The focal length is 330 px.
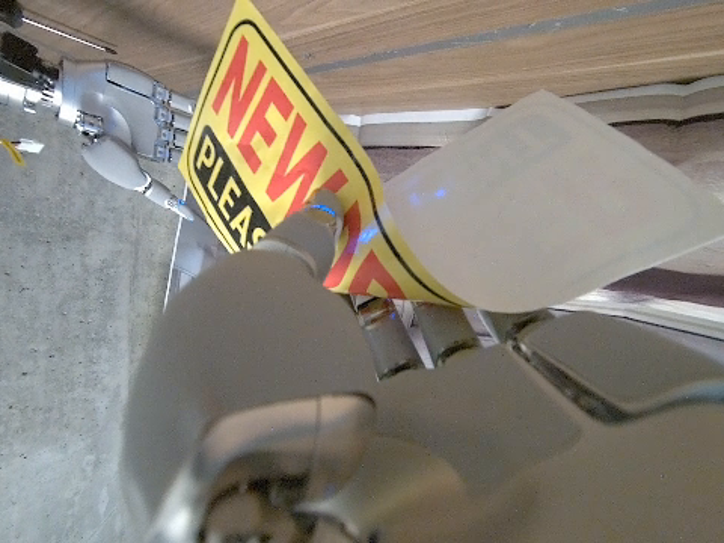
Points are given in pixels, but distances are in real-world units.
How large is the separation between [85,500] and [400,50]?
120.6cm

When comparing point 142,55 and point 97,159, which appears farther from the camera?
point 142,55

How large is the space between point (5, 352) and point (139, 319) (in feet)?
0.911

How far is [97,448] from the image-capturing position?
0.856 m

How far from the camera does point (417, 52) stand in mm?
430

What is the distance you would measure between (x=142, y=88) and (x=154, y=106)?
19 millimetres

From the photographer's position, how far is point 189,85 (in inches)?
24.10

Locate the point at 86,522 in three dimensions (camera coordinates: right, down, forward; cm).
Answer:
(-74.7, 62.6, 84.6)

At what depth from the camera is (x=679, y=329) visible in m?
0.412

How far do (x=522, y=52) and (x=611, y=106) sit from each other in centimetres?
14.8

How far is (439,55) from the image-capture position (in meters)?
0.431

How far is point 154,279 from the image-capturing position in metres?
0.948

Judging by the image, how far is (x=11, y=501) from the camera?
2.320ft

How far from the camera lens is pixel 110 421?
878mm

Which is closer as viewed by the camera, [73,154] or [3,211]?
[3,211]

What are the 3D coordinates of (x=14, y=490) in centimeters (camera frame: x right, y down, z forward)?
(-79.8, 46.3, 71.2)
